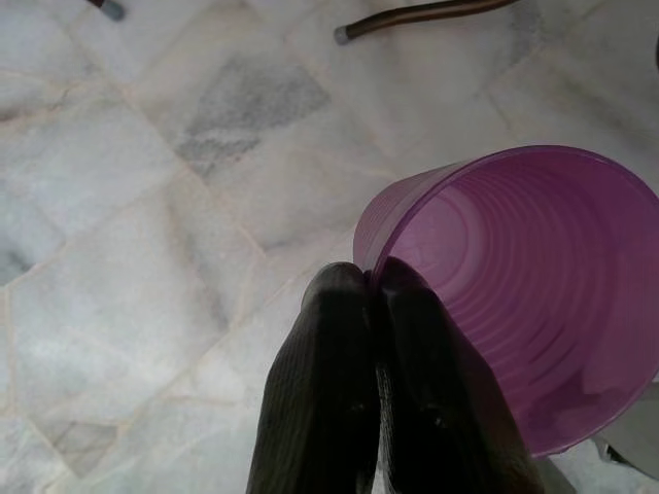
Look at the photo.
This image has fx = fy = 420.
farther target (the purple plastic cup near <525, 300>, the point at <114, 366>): the point at <114, 366>
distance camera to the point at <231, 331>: 67 centimeters
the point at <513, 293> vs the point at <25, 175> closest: the point at <513, 293>
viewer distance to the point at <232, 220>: 67 centimeters
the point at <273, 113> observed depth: 68 centimeters
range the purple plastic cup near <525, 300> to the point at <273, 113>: 61 centimeters
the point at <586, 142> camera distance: 74 centimeters
